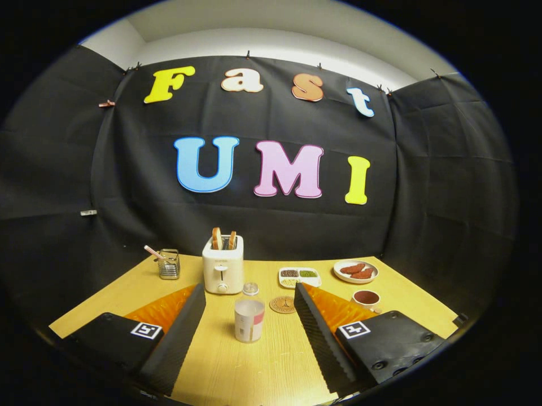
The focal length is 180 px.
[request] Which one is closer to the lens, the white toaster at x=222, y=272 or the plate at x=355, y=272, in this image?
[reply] the white toaster
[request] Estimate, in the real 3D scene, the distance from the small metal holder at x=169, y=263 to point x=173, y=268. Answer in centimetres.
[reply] 2.5 cm
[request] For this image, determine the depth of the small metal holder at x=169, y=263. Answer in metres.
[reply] 0.523 m
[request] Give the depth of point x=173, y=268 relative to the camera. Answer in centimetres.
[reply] 52.7 cm
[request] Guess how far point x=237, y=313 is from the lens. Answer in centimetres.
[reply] 27.6 cm
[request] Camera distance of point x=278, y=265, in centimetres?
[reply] 75.2 cm
